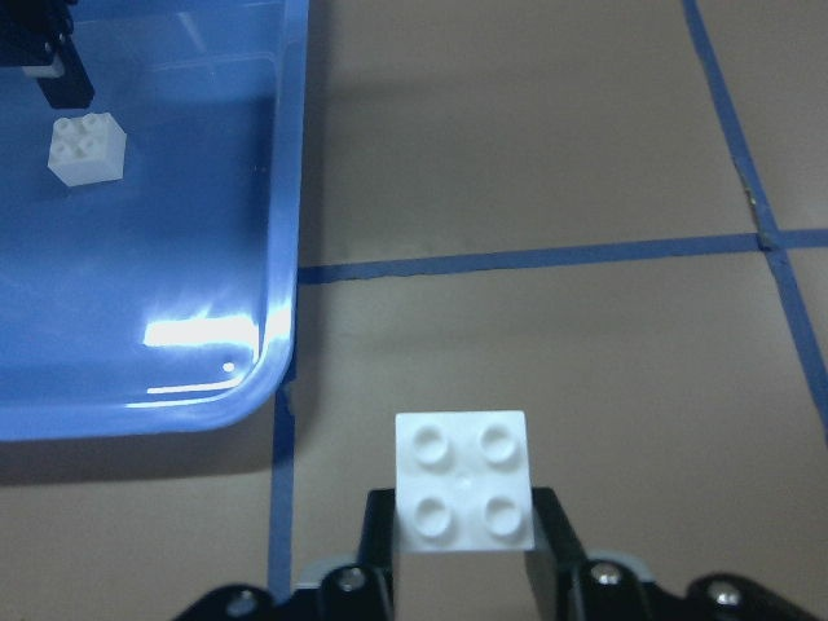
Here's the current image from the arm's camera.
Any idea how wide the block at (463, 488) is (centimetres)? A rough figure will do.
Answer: Just about 3cm.
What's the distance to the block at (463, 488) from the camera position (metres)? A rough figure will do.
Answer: It's about 0.14m away.
